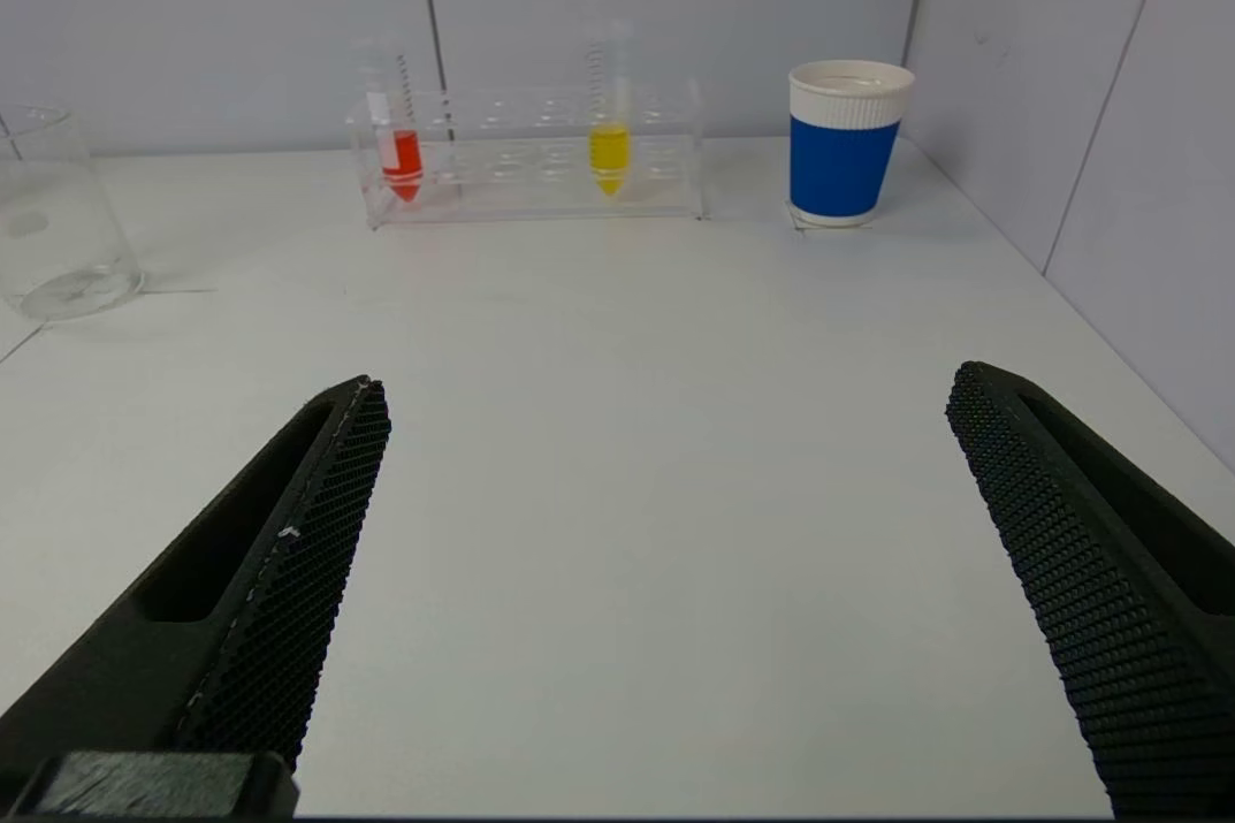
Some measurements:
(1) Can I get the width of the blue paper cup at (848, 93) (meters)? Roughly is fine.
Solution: The breadth of the blue paper cup at (848, 93) is about 0.06 meters.
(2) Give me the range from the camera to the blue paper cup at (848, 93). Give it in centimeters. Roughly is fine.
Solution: The estimated depth of the blue paper cup at (848, 93) from the camera is 44 centimeters.
